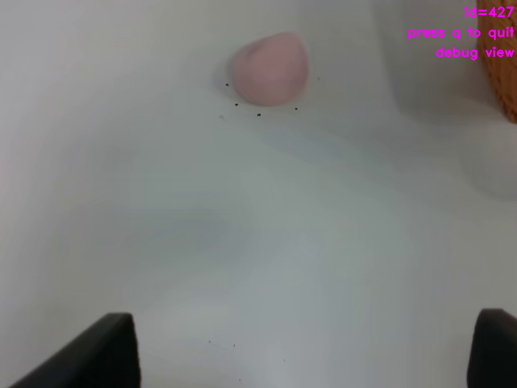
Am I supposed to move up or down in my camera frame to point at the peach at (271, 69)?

Up

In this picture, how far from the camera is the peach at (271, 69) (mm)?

431 mm

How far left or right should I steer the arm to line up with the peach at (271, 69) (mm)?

14 mm left

